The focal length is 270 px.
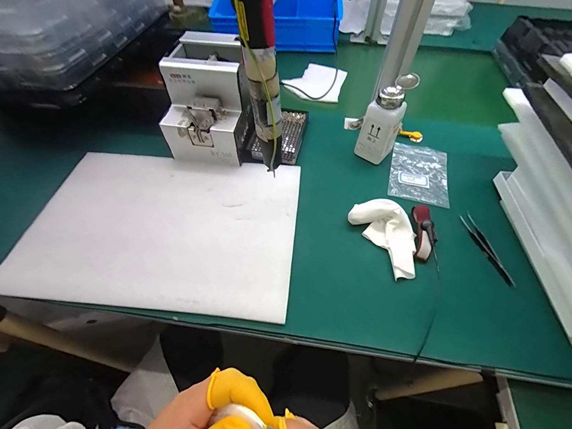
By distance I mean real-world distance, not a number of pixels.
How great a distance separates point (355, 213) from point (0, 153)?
0.707m

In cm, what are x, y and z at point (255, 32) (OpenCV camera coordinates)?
(-2.8, -16.6, 25.1)

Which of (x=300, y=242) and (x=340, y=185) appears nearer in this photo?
(x=300, y=242)

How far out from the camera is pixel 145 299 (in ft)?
1.142

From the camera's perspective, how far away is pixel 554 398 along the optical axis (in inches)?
13.28

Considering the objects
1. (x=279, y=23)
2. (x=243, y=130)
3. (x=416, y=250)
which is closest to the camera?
(x=416, y=250)

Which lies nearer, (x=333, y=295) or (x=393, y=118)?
(x=333, y=295)

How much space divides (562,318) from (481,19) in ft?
2.733

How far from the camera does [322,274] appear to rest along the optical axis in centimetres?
38.4

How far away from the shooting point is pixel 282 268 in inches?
14.68

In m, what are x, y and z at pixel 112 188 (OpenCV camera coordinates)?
(-0.289, -0.044, 0.458)

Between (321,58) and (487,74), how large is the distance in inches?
19.74

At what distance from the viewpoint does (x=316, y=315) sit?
351 mm

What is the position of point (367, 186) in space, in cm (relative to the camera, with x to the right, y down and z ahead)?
(13.8, -4.7, 46.8)

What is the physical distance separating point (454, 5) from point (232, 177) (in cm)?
81.5

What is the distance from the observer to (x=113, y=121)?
0.649 metres

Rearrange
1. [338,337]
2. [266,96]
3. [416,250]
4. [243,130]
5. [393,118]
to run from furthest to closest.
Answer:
[243,130]
[393,118]
[416,250]
[338,337]
[266,96]

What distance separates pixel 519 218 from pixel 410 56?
29.5 centimetres

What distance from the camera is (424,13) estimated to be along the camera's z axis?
38.3cm

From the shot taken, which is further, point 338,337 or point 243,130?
point 243,130

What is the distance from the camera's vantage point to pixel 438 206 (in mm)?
432

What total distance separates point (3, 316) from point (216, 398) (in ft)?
1.361

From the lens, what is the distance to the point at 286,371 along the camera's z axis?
0.565 meters
